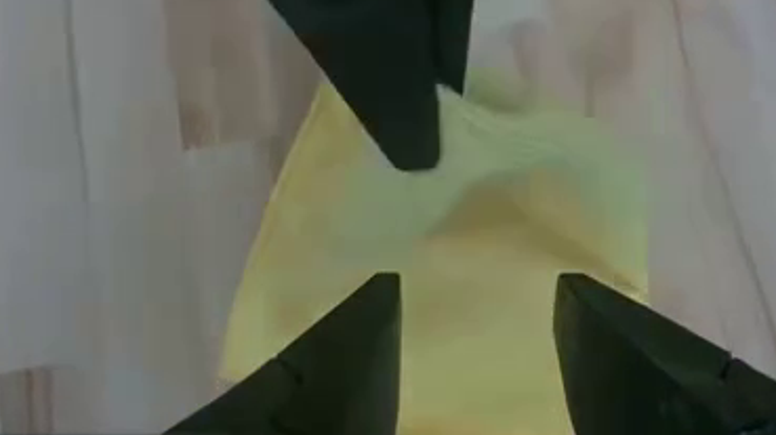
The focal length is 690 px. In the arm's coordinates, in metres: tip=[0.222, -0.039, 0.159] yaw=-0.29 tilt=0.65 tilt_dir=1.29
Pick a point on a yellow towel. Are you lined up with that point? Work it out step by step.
Yellow towel: at (522, 215)
Where the gripper would land, going straight down: (444, 351)
Gap right in the image ≈ 0.033 m
Gap up in the image ≈ 0.055 m
Image right, in the arm's axes = (cos(yaw), sin(yaw)) = (cos(-0.29), sin(-0.29)) = (0.958, -0.286)
Image up, in the arm's axes = (-sin(yaw), cos(yaw)) = (0.286, 0.958)
Move = gap right × image right + gap up × image up = 0.033 × (0.958, -0.286) + 0.055 × (0.286, 0.958) = (0.047, 0.043) m
New position = tip + move = (0.222, -0.039) + (0.047, 0.043) = (0.269, 0.004) m
Length of the move = √(0.047² + 0.043²) = 0.064 m
Lined up (within 0.02 m)? 0.064 ≥ 0.02, so no
